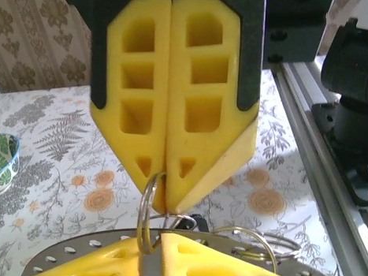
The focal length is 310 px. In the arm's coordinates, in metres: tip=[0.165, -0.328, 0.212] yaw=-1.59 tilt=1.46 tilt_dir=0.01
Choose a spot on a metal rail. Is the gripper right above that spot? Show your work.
Metal rail: pixel (317, 151)
Going straight down, the gripper lands at: (151, 251)
Offset right in the picture ≈ 0.184 m
Offset up in the picture ≈ 0.266 m
Picture right, in the arm's axes = (cos(yaw), sin(yaw)) = (cos(-1.59), sin(-1.59)) = (-0.019, -1.000)
Picture up, in the arm's axes = (-sin(yaw), cos(yaw)) = (1.000, -0.019)
Move = offset right × picture right + offset up × picture up = 0.184 × (-0.019, -1.000) + 0.266 × (1.000, -0.019) = (0.263, -0.189) m
New position = tip + move = (0.165, -0.328) + (0.263, -0.189) = (0.428, -0.517) m
Distance to move = √(0.263² + (-0.189)²) = 0.324 m
Lined up (within 0.02 m)? 0.324 ≥ 0.02, so no
